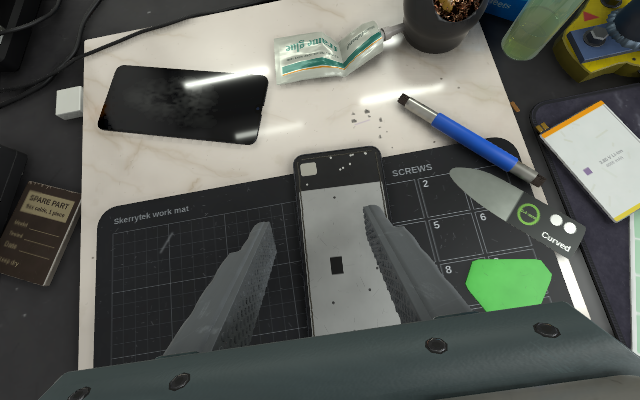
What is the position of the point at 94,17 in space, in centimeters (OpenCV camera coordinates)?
(-25.4, -20.6, 33.5)

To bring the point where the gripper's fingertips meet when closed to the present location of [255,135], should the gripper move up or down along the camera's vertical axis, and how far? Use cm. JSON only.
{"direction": "up", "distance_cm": 7.9}

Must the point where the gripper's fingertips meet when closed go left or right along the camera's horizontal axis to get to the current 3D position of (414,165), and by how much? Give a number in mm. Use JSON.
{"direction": "right", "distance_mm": 81}

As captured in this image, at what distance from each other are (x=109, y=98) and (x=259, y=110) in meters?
0.153

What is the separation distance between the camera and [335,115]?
0.272 meters

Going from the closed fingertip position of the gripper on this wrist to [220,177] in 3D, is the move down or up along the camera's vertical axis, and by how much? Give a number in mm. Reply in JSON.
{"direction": "up", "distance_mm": 41}

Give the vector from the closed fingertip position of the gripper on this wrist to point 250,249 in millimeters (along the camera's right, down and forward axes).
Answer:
(-37, 6, -46)

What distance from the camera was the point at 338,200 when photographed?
9.65 inches

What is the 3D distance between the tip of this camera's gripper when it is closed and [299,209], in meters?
0.044

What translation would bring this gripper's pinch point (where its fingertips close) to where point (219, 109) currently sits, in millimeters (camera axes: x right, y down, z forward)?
(-94, -106, 73)

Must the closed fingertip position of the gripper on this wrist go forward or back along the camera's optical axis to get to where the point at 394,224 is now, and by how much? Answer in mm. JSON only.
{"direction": "forward", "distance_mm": 35}

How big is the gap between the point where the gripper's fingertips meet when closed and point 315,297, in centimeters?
5.8

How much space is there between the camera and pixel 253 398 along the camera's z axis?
61 millimetres

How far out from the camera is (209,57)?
0.980ft

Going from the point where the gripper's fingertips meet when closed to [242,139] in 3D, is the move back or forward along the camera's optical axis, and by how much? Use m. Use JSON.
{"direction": "forward", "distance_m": 0.064}

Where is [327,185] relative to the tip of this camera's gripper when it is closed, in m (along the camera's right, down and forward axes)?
(0.007, -0.033, 0.042)

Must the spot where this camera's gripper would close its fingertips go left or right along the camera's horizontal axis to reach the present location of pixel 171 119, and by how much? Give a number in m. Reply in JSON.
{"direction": "left", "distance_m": 0.140}

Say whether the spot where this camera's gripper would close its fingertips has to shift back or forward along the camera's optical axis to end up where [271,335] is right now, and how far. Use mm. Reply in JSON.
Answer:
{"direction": "forward", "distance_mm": 21}

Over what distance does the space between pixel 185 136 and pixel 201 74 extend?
6.6 centimetres

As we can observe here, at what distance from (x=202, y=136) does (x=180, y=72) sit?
7.6 cm
